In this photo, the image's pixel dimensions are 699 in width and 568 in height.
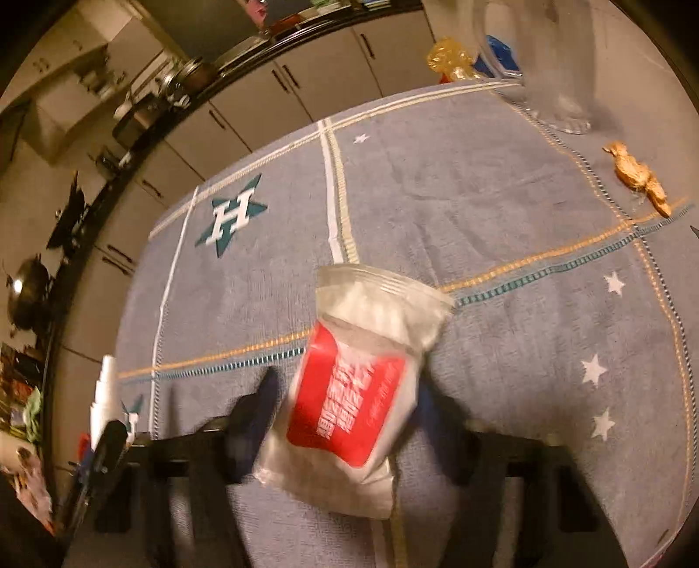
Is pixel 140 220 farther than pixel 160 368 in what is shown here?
Yes

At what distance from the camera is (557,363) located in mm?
100

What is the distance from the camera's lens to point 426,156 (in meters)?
0.19

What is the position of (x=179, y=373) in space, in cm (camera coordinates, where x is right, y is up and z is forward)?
(-14.2, -6.2, 19.3)

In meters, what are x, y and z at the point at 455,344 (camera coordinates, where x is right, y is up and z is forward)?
(0.056, -0.022, 0.126)

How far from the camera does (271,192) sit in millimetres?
246

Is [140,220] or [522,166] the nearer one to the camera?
[522,166]

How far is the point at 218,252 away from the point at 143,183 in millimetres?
1141

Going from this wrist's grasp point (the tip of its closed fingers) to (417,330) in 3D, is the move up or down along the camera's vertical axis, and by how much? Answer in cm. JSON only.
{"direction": "up", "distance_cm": 2.4}

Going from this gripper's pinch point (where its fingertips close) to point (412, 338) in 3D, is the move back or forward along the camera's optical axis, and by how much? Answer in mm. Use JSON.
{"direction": "back", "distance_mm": 20}

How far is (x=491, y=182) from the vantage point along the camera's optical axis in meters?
0.16

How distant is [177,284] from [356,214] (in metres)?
0.20

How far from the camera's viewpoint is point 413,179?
7.18 inches

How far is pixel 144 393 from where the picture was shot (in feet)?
0.67

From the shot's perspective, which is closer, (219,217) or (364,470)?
(364,470)

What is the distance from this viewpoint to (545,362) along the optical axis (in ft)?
0.34

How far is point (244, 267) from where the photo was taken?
212 mm

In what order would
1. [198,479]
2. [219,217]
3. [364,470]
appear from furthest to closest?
1. [219,217]
2. [364,470]
3. [198,479]

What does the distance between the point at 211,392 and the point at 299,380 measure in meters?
0.10

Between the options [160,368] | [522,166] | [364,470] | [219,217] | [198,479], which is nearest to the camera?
[198,479]

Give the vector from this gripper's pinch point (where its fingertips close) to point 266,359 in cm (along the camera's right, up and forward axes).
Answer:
(-5.2, -0.1, 3.6)

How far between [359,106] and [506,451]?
1.158 feet

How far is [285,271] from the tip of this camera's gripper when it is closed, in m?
0.10

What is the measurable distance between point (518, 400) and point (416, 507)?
72 mm

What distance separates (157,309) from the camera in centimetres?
24.8

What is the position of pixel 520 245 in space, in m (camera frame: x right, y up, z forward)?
(0.104, 0.033, 0.131)

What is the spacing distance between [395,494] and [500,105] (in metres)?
0.34
